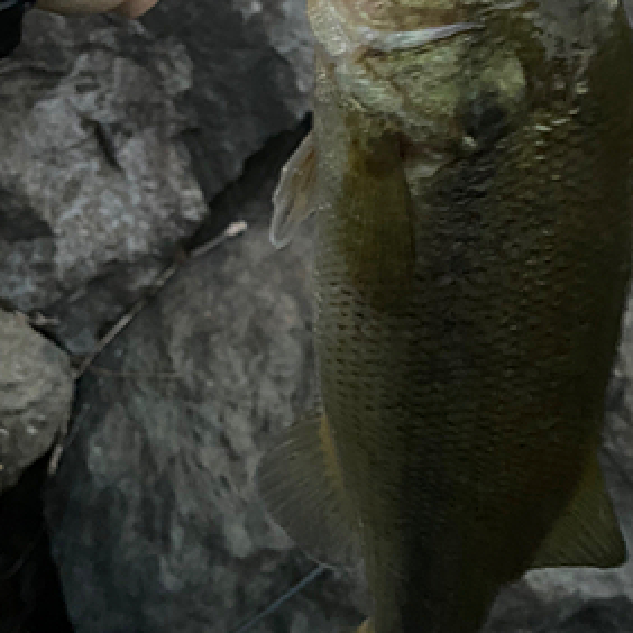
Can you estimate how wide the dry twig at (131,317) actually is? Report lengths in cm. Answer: The estimated width of the dry twig at (131,317) is 0.5 cm.
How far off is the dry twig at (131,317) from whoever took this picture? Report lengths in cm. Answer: The dry twig at (131,317) appears at a camera distance of 49.1 cm.
